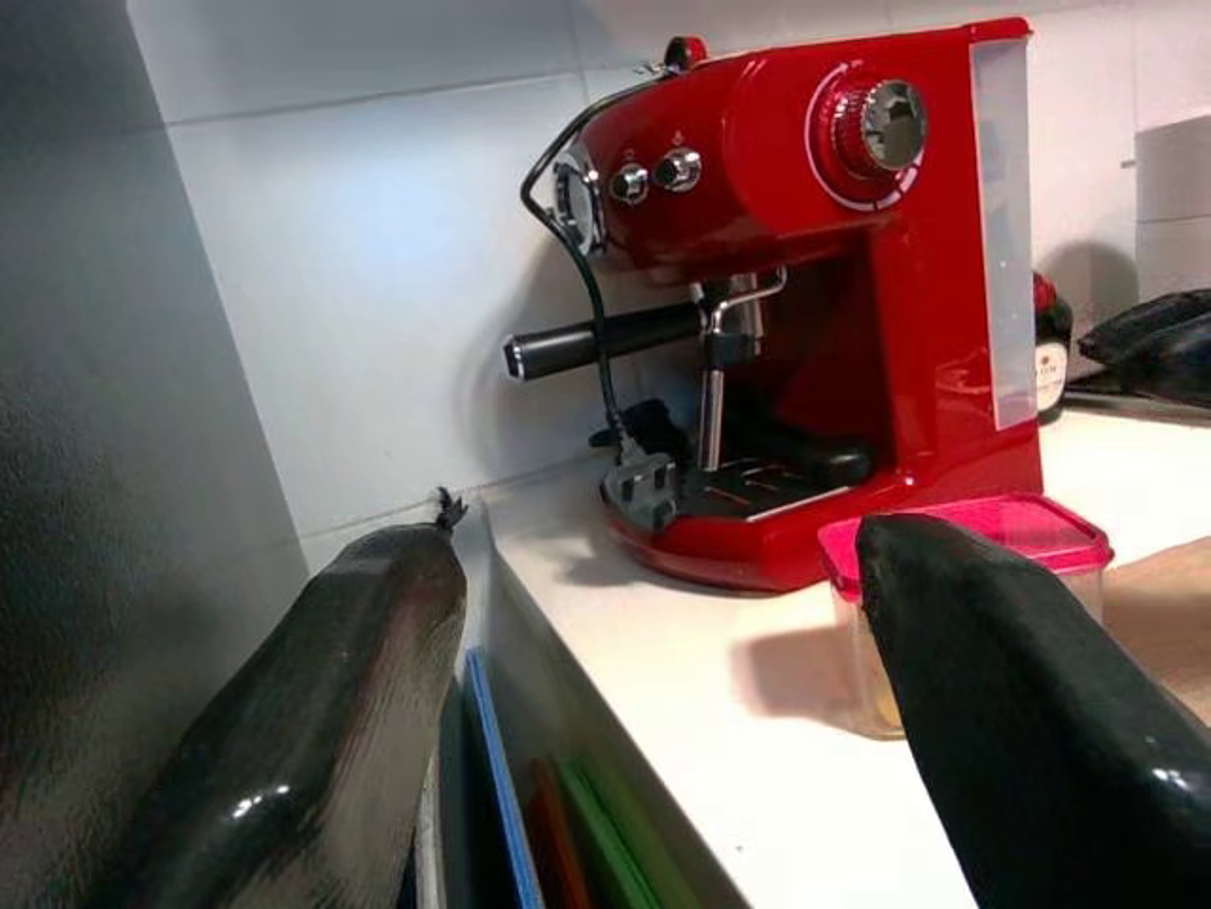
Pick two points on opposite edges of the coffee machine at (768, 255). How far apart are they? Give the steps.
Physical span ≈ 28.0 cm
Edges: (763, 50), (777, 590)
Apparent span = √((777 − 763)² + (590 − 50)²) = 540 px
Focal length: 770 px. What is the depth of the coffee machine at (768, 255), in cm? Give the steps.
Depth = focal length × physical span ÷ apparent span = 770 × 28.0 ÷ 540 = 39.9 cm
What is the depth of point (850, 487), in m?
0.460
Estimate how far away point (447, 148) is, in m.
0.569
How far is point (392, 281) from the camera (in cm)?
57.0
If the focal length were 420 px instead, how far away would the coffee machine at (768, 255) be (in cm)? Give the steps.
Depth = focal length × physical span ÷ apparent span = 420 × 28.0 ÷ 540 = 21.8 cm
